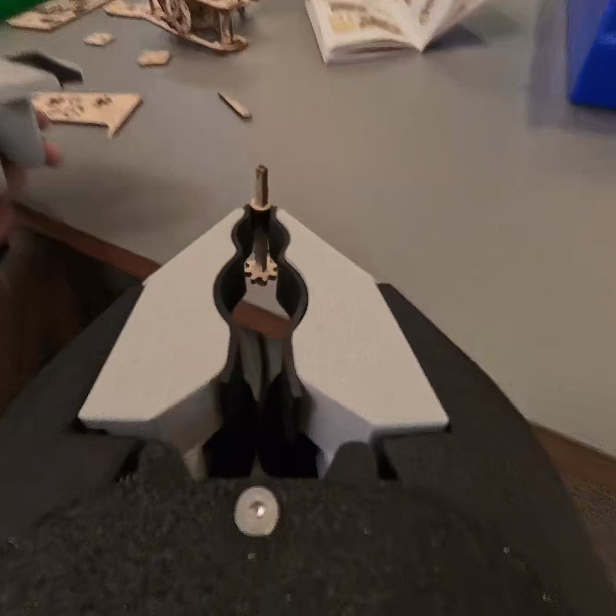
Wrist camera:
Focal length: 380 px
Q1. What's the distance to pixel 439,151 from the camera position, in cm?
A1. 26.1 cm

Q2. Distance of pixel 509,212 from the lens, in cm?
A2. 22.9 cm

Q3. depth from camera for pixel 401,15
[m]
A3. 0.370 m

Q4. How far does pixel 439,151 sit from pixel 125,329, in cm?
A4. 25.1 cm

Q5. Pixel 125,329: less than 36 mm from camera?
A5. no

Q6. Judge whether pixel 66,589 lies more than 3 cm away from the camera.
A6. yes

